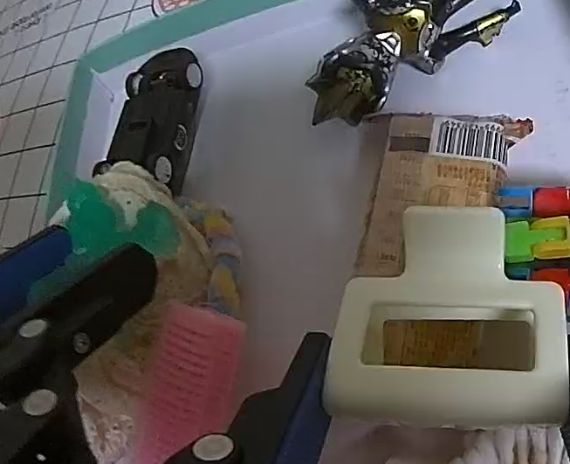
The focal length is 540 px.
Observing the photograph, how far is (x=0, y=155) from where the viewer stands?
298 mm

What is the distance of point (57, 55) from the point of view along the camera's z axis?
0.31 metres

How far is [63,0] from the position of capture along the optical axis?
342 millimetres

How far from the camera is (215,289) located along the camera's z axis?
17.6cm

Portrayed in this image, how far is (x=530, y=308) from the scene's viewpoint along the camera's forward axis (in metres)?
0.10

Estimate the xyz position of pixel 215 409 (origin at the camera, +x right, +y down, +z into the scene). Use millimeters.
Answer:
(-23, 52, 154)

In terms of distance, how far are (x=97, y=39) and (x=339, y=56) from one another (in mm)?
190

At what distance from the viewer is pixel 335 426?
0.16m

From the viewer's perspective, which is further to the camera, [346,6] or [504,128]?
[346,6]

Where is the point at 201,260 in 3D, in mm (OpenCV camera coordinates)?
(-28, 9, 177)

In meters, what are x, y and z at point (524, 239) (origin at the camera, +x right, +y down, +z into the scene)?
(0.059, 0.002, 0.124)

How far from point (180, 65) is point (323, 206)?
8.8 cm

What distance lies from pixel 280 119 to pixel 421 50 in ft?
0.21

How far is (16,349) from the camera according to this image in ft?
0.34

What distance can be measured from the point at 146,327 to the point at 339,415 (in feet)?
0.25

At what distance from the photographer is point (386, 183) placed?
0.16 meters

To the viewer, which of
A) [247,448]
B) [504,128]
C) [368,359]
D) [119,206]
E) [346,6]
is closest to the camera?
[247,448]

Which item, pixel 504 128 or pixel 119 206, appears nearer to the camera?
pixel 504 128

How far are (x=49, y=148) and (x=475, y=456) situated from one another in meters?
0.26

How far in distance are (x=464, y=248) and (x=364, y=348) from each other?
0.103ft

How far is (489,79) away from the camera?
0.603 ft

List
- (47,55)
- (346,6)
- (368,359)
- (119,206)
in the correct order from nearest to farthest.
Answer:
1. (368,359)
2. (119,206)
3. (346,6)
4. (47,55)

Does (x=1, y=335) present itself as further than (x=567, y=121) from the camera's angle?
No
